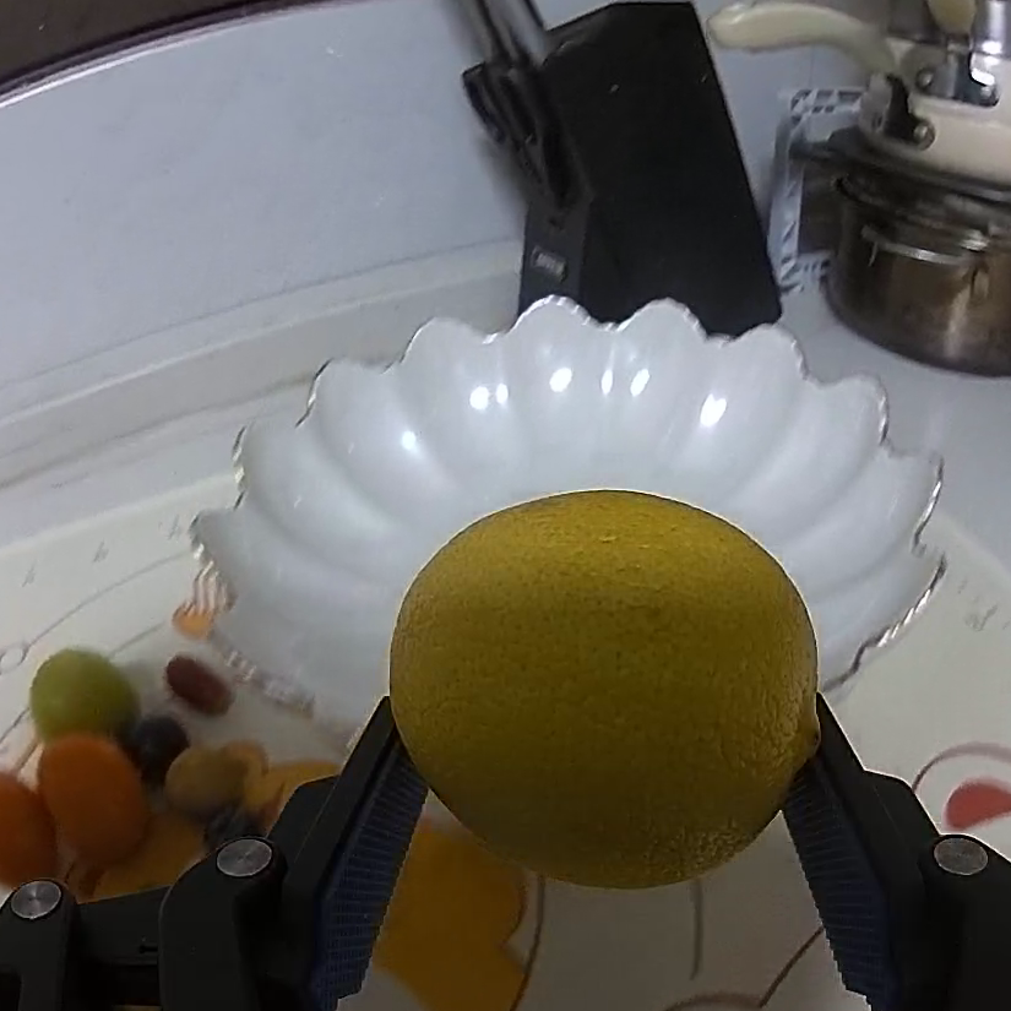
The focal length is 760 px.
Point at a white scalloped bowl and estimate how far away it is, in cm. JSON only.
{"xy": [393, 455], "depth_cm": 36.6}
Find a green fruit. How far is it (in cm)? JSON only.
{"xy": [81, 692], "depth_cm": 23.3}
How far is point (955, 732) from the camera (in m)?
0.258
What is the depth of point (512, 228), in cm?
51.9
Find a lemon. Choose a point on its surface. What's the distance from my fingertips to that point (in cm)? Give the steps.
Where the fingertips would meet: at (605, 717), depth ≈ 12.9 cm
Lemon: at (604, 664), depth ≈ 8.5 cm
Forward = object depth - fingertip depth = 8.5 - 12.9 = -4.4 cm
Right of the fingertips ≈ 0.0 cm
Down from the fingertips ≈ -1.9 cm
Straight-line distance = √(forward² + right² + down²) = √((-4.4)² + 0.0² + (-1.9)²) = 4.8 cm
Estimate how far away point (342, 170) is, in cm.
43.9
